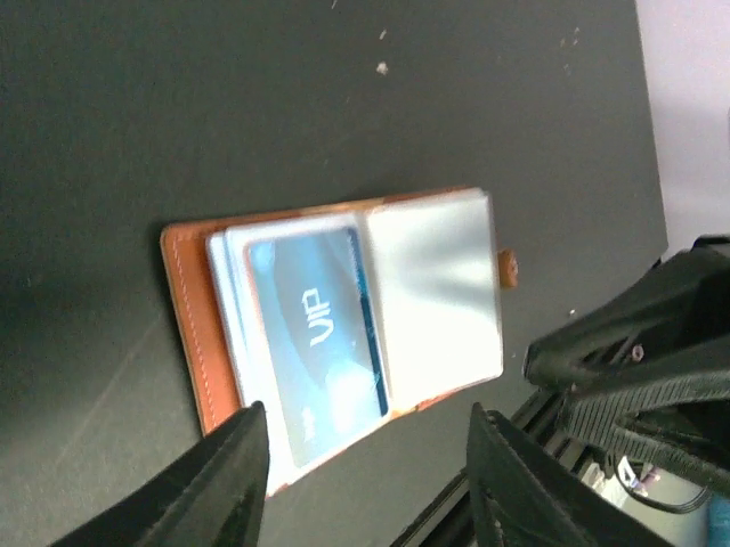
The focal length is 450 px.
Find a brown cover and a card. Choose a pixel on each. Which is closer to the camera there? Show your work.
Brown cover: pixel (184, 239), depth ≈ 14.5 cm
Card: pixel (308, 276), depth ≈ 17.2 cm
Compare the depths: 14.5 < 17.2
Answer: brown cover
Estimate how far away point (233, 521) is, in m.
0.08
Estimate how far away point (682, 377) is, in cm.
12.5
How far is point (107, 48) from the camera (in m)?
0.14
